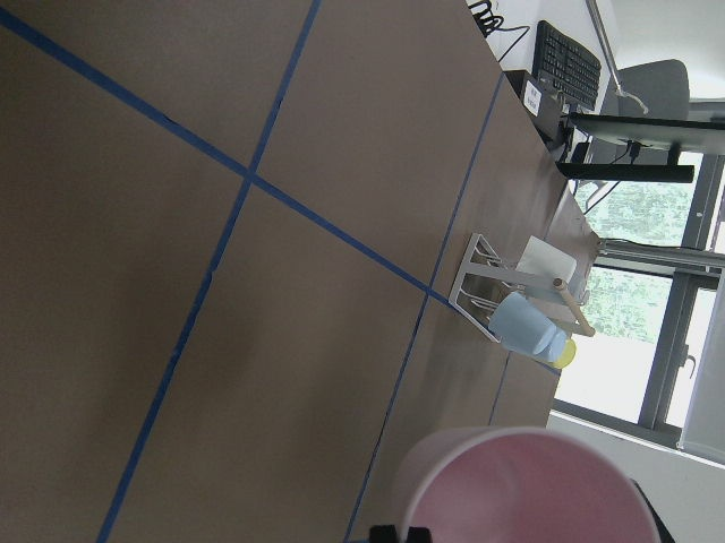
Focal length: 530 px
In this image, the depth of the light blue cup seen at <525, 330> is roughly 81 cm.
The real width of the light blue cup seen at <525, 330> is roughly 9 cm.
